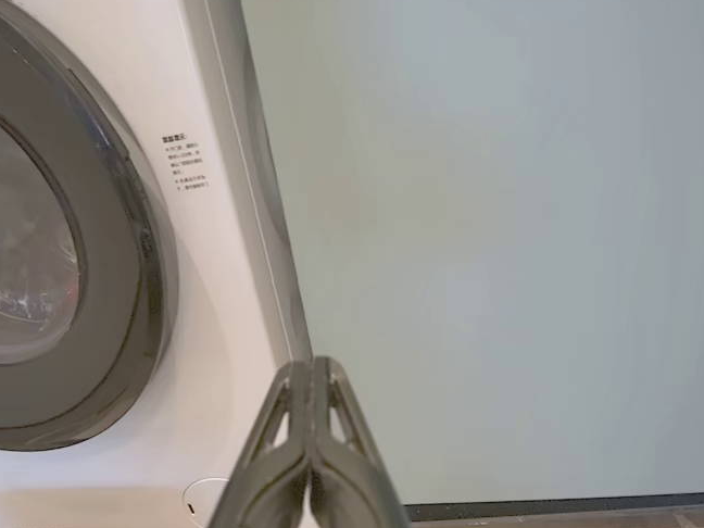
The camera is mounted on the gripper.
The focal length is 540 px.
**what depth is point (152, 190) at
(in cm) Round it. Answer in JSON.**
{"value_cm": 46}

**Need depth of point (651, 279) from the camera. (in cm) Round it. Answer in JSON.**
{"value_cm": 49}

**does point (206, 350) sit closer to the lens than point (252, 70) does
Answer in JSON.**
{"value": false}

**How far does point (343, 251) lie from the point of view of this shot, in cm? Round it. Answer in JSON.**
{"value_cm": 48}

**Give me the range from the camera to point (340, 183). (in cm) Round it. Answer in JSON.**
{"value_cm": 46}

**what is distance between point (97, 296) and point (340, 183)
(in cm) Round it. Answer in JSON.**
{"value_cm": 25}

